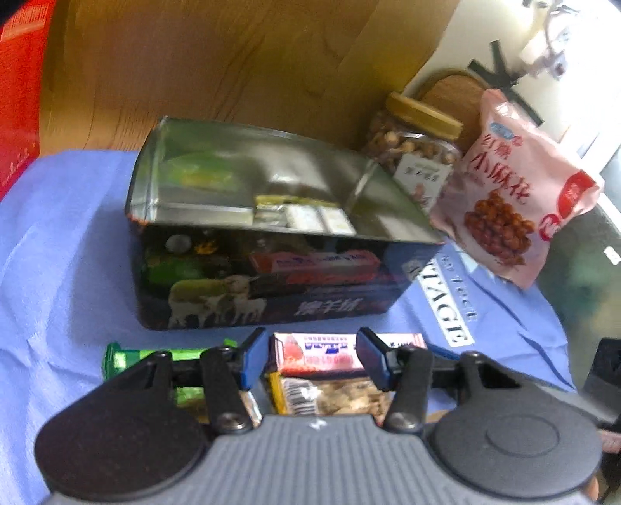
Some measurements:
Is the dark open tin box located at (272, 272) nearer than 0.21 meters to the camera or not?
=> Yes.
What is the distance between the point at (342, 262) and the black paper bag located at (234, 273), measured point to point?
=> Not found.
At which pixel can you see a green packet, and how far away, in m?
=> (128, 357), 0.11 meters
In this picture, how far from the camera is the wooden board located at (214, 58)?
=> Around 0.21 meters.
